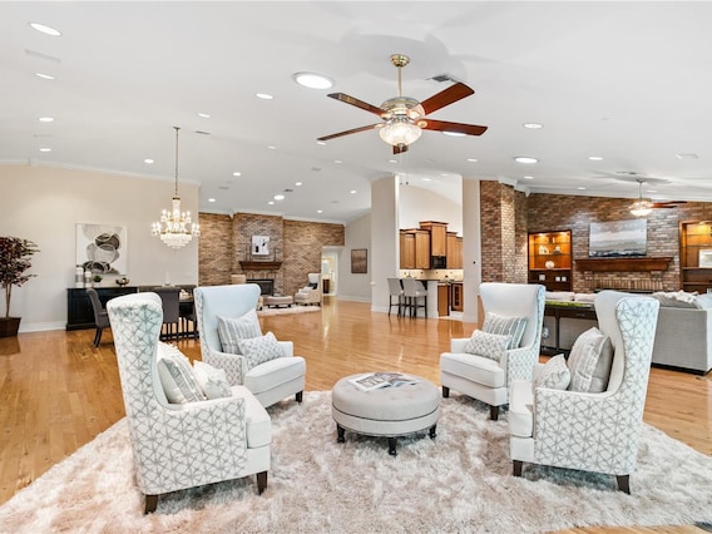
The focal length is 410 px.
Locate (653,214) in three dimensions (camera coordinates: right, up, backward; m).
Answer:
(6.54, 1.14, -8.79)

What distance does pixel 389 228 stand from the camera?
11158 millimetres

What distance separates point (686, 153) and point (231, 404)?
210 inches

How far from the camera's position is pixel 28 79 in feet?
14.8

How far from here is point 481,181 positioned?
8935 millimetres

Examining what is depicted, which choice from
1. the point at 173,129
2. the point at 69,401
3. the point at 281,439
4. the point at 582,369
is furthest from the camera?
the point at 173,129

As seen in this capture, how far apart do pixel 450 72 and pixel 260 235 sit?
1245 centimetres

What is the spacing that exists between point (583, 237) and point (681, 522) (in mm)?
9005

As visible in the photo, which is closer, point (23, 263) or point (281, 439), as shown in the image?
point (281, 439)

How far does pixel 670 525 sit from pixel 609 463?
365 millimetres

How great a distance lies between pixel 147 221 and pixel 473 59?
28.0 ft

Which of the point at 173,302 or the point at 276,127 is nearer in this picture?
the point at 276,127

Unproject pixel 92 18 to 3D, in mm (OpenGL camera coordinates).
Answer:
(-1870, 1768, -3020)

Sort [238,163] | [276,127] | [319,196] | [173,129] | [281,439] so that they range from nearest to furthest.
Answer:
[281,439], [276,127], [173,129], [238,163], [319,196]

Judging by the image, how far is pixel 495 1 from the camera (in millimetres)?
2304

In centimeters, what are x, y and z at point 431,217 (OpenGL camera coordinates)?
(234, 152, -1261)

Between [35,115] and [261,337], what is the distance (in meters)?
4.74

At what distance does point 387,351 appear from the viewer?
20.4 ft

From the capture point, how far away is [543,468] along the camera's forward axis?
8.42 ft

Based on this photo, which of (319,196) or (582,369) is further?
(319,196)

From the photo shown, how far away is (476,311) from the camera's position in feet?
29.4

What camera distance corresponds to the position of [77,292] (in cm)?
847

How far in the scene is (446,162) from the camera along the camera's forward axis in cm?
729
